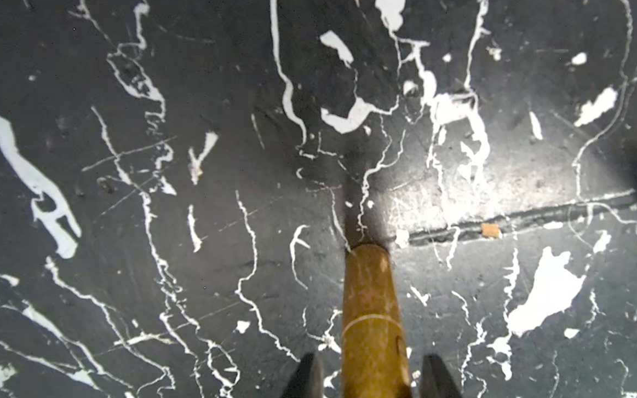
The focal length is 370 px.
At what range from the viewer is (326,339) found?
16.1 cm

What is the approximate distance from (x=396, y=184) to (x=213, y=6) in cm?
7.5

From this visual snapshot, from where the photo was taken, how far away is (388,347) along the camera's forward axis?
0.328ft

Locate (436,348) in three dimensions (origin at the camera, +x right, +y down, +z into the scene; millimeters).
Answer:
(52, 61, 160)

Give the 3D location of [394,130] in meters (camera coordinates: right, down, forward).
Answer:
(0.025, -0.021, 0.116)

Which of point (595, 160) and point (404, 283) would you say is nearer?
point (595, 160)

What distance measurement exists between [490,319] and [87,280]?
15.9 centimetres

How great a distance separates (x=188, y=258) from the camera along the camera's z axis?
14.7cm

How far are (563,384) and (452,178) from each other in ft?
0.395

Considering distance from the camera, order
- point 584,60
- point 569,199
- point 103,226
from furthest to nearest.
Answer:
1. point 103,226
2. point 569,199
3. point 584,60

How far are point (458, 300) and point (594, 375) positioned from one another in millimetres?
83

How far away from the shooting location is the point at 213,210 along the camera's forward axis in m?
0.137

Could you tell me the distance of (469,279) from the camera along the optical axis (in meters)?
0.141

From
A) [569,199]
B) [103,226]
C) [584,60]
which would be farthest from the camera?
[103,226]

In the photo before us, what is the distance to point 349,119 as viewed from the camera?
11.6 cm

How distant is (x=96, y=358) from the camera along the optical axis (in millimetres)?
176

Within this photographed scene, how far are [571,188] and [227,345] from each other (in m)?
0.148

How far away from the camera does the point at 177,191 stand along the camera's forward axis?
0.135 meters

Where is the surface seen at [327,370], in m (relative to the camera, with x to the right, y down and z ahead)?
(0.005, 0.070, 0.170)

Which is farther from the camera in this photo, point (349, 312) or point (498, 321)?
point (498, 321)

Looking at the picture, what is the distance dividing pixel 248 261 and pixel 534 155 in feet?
0.358

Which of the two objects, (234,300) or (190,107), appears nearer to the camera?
(190,107)

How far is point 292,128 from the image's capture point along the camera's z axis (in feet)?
0.393
